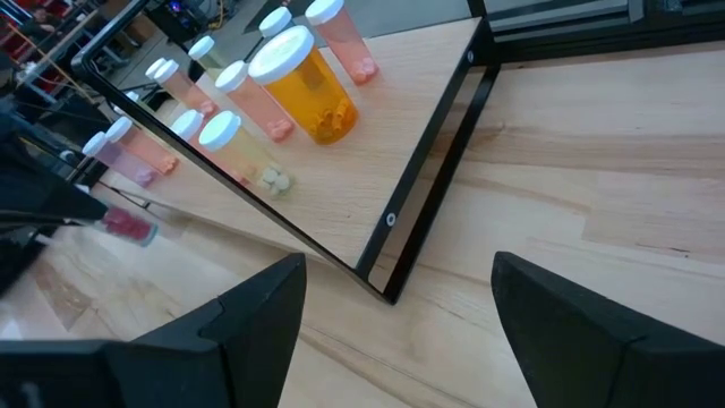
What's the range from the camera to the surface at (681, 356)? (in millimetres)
approximately 49 mm
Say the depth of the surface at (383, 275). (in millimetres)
approximately 225 mm
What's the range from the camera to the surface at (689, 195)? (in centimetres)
approximately 17.2 cm
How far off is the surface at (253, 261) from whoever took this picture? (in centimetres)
approximately 28.8 cm
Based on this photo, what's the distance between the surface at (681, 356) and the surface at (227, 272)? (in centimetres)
approximately 29.1 cm
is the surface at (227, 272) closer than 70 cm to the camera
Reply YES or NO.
YES
